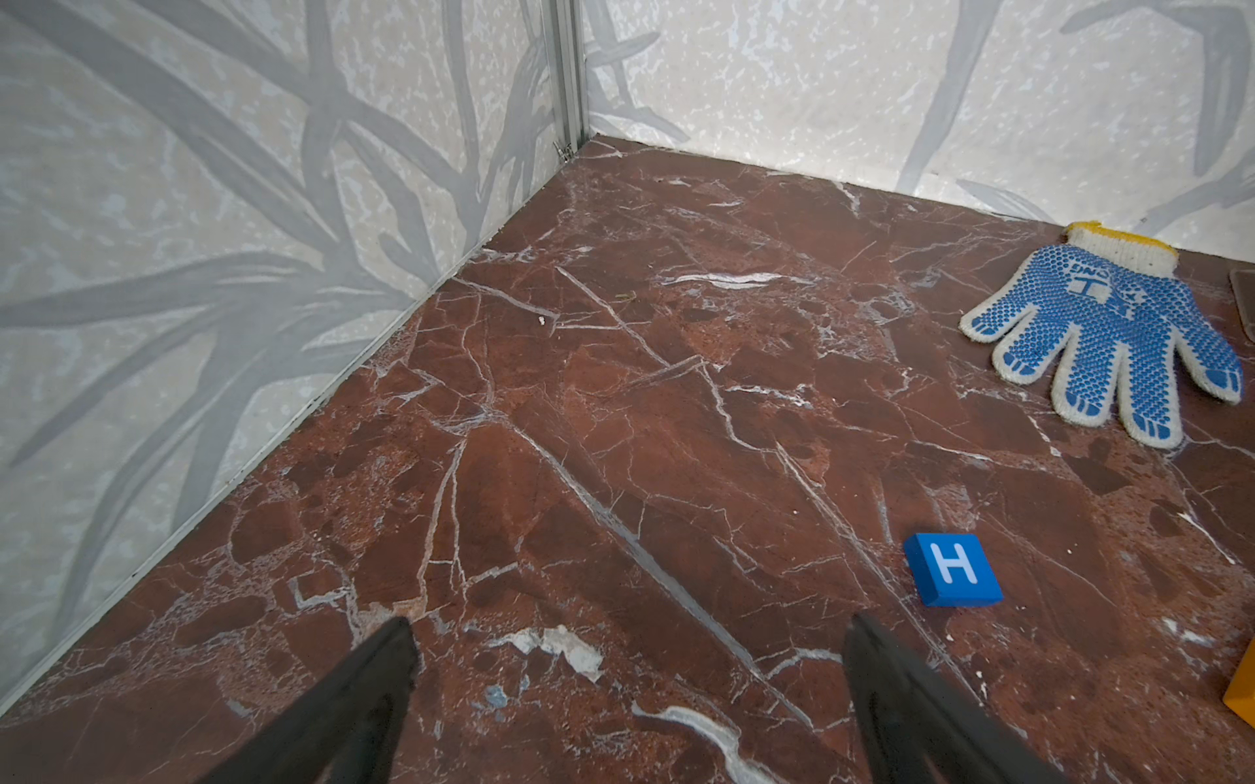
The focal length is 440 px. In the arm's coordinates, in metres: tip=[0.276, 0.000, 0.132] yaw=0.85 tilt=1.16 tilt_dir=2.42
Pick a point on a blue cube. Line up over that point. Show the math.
Blue cube: pixel (956, 581)
Where the gripper would land: (620, 715)
Error right in the picture ≈ 0.160 m
Error up in the picture ≈ 0.046 m
Picture right, in the arm's axes = (cos(yaw), sin(yaw)) = (cos(0.85), sin(0.85)) = (0.660, 0.751)
Picture up, in the arm's axes = (-sin(yaw), cos(yaw)) = (-0.751, 0.660)
Move = error right * picture right + error up * picture up = 0.160 * (0.660, 0.751) + 0.046 * (-0.751, 0.660) = (0.071, 0.151) m
Goal = tip + move = (0.276, 0.000) + (0.071, 0.151) = (0.347, 0.151) m
Distance to move = sqrt(0.071^2 + 0.151^2) = 0.167 m
Already lined up (within 0.02 m)? 0.167 >= 0.02, so no
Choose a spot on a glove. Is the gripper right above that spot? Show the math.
Glove: pixel (1095, 300)
Where the gripper would land: (620, 715)
Error right in the picture ≈ 0.359 m
Error up in the picture ≈ 0.237 m
Picture right, in the arm's axes = (cos(yaw), sin(yaw)) = (cos(0.85), sin(0.85)) = (0.660, 0.751)
Picture up, in the arm's axes = (-sin(yaw), cos(yaw)) = (-0.751, 0.660)
Move = error right * picture right + error up * picture up = 0.359 * (0.660, 0.751) + 0.237 * (-0.751, 0.660) = (0.059, 0.426) m
Goal = tip + move = (0.276, 0.000) + (0.059, 0.426) = (0.335, 0.426) m
Distance to move = sqrt(0.059^2 + 0.426^2) = 0.430 m
Lined up (within 0.02 m)? 0.430 >= 0.02, so no
